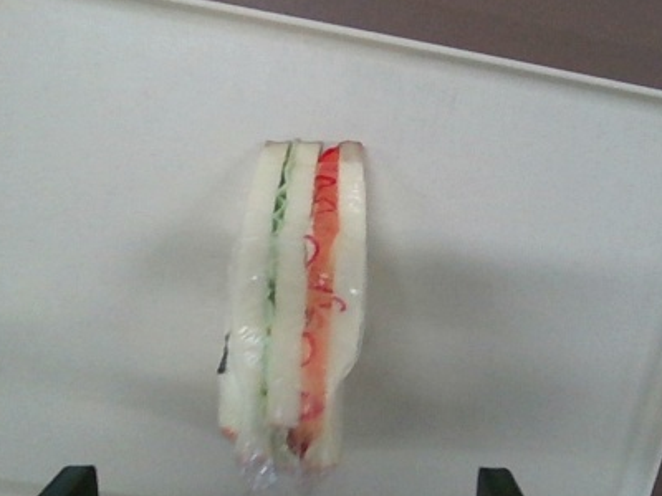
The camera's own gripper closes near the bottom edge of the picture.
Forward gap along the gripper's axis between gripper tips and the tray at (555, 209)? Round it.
16cm

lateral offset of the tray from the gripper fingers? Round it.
12cm to the right

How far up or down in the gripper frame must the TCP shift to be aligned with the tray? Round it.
6cm up

